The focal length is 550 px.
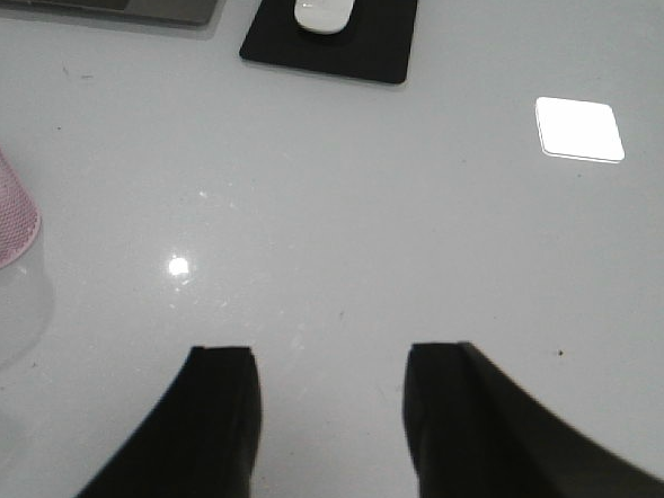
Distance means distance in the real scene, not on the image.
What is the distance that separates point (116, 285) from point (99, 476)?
333mm

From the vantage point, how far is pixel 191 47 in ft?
1.765

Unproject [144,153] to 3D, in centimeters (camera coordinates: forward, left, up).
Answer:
(45.7, 15.5, 7.9)

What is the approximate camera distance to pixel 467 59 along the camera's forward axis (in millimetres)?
558

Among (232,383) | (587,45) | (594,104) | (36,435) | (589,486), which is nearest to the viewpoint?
(589,486)

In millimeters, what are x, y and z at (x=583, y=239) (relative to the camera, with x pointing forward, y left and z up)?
(440, -196, 8)

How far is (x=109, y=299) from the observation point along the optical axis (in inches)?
14.99

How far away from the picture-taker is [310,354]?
14.54 inches

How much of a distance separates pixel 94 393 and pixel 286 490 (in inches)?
5.23

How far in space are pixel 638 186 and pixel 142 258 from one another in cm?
40.6

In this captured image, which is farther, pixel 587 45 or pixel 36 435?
pixel 587 45

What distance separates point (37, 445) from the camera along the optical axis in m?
0.326

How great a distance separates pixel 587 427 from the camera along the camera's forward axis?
1.171ft

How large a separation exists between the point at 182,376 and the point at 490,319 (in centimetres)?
32.8

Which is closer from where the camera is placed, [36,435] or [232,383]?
[232,383]

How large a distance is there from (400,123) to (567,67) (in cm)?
19.6

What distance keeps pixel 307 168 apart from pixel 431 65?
186 mm

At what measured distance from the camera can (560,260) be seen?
16.81 inches

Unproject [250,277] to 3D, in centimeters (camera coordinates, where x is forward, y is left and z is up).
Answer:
(39.9, 5.9, -2.1)

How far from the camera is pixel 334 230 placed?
42.8cm

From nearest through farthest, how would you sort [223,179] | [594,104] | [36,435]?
1. [36,435]
2. [223,179]
3. [594,104]

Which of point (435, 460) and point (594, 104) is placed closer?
point (435, 460)

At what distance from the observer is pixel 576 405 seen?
36.4 centimetres
